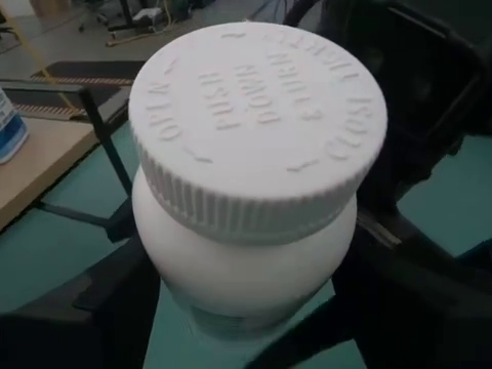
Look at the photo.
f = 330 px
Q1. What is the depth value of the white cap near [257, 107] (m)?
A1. About 0.061 m.

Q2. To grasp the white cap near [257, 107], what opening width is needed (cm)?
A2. About 4.4 cm across.

